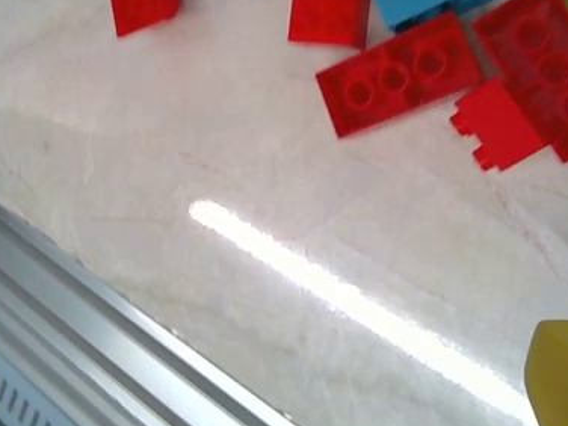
Q: Hooking the small red studded plastic block @ (426,64) and towing it rightward across the picture would take it which way, away from the centre or toward the centre?
A: away from the centre
Q: With pixel x increasing to the right, is the small red studded plastic block @ (426,64)'s x-coordinate minus the image centre's x positive or negative?
A: positive
